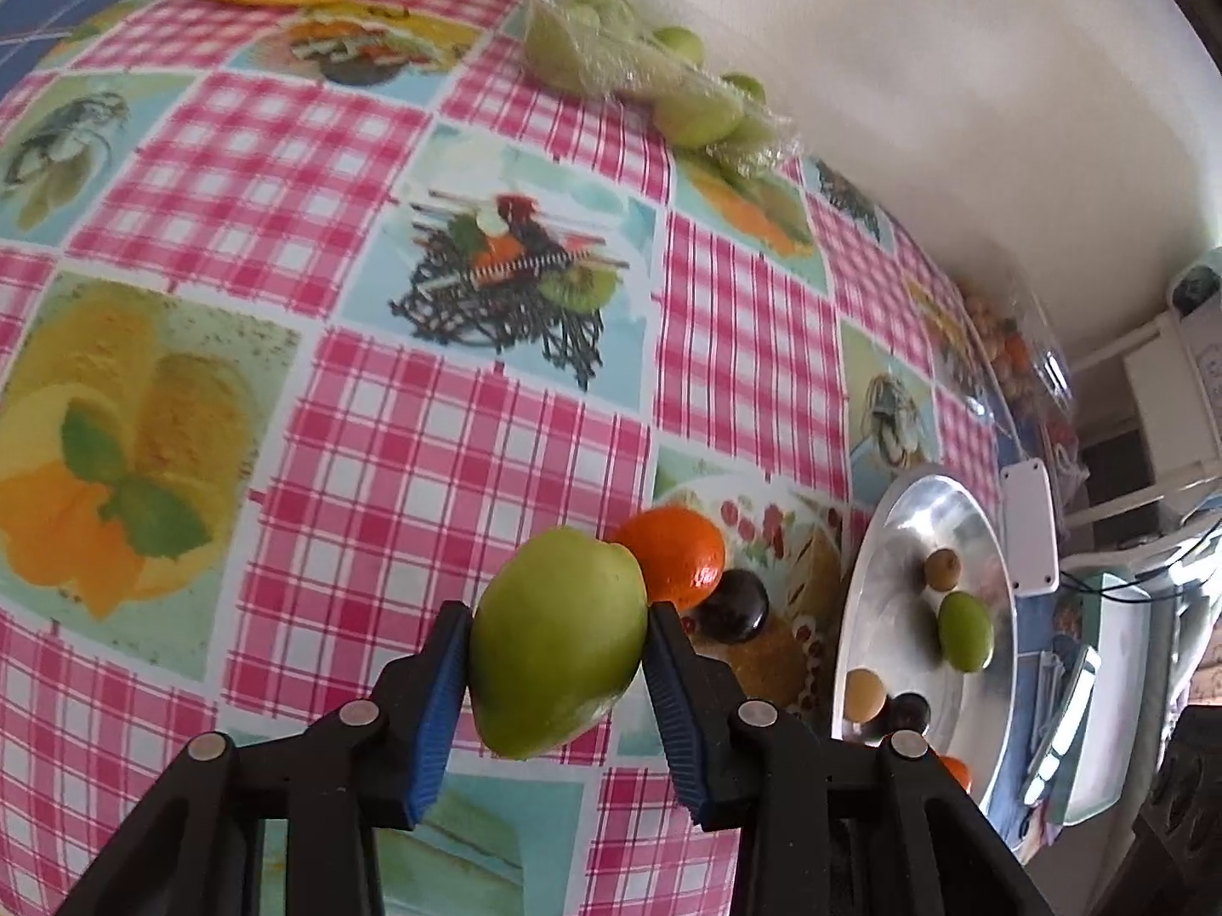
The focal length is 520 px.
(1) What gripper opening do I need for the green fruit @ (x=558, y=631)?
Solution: 37 mm wide.
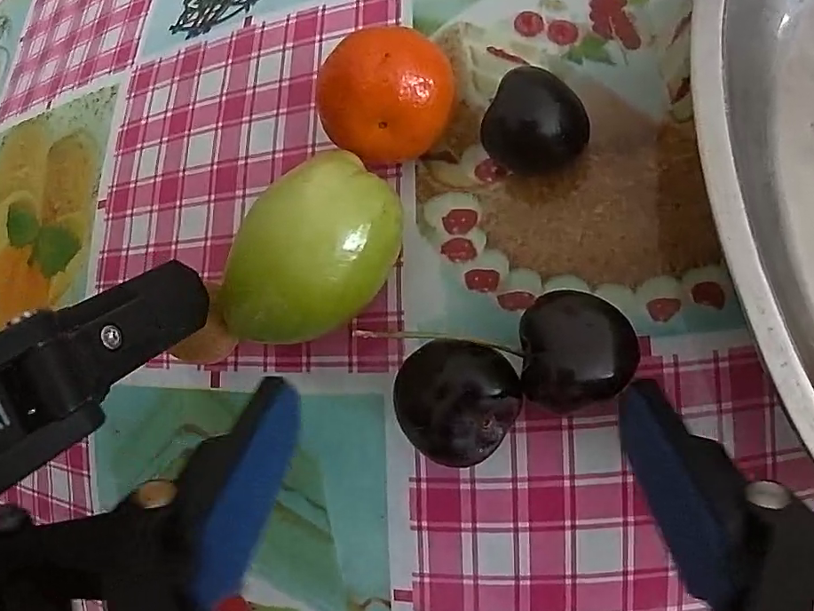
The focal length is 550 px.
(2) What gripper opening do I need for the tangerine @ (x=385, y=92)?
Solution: 36 mm wide.
